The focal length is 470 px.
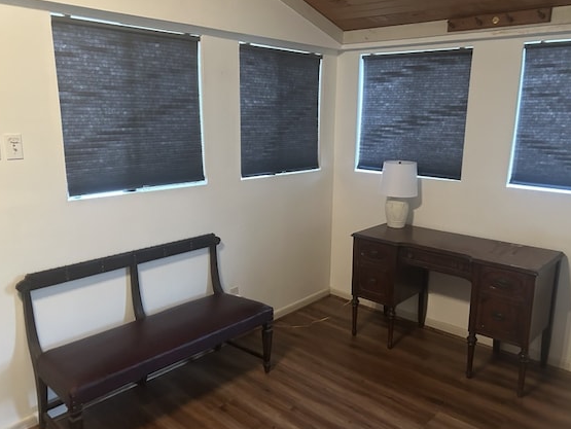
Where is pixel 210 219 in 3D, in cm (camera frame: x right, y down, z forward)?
(-48, 3, 304)

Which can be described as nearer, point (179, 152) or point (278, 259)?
point (179, 152)

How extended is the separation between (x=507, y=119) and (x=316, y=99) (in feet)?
4.58

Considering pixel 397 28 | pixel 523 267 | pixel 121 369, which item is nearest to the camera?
pixel 121 369

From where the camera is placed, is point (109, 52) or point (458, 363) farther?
point (458, 363)

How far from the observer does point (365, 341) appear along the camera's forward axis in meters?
3.30

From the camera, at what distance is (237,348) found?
3153 millimetres

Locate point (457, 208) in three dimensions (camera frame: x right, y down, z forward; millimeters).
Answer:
(1199, -42, 3290)

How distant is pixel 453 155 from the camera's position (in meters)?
3.28

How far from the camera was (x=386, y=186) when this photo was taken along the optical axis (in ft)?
10.7

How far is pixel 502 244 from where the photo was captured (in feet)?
9.91

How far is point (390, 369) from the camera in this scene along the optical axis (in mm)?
2927

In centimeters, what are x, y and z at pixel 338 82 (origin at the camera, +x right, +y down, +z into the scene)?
(43, -105, 380)

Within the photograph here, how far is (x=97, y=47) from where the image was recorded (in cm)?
237

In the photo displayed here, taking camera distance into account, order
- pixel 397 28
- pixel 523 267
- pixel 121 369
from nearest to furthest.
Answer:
pixel 121 369 → pixel 523 267 → pixel 397 28

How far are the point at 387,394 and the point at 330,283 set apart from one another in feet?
5.08

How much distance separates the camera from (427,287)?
3491mm

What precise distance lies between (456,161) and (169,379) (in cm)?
237

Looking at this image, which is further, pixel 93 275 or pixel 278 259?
pixel 278 259

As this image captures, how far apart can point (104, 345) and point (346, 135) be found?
2.40 metres

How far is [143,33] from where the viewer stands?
2549 mm

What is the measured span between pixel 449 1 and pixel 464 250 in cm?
148

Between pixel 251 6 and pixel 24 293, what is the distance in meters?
2.08
